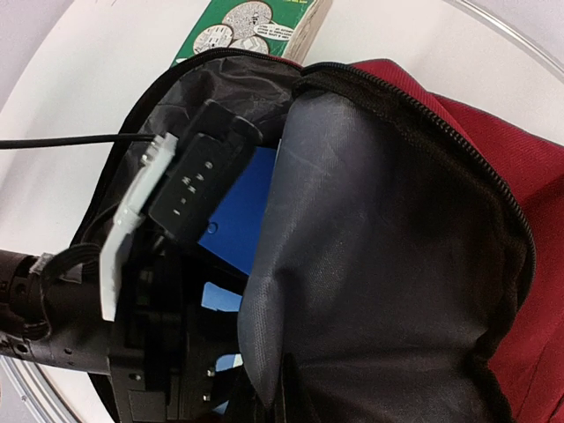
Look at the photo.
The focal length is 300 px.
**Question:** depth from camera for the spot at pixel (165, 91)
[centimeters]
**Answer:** 23.1

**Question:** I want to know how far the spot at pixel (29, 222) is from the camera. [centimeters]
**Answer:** 34.3

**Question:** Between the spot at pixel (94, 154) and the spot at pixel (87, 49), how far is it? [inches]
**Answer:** 7.7

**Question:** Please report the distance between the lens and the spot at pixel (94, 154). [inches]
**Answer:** 12.7

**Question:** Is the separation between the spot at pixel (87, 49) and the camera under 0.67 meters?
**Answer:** yes

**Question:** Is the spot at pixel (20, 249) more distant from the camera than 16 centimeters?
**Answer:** yes

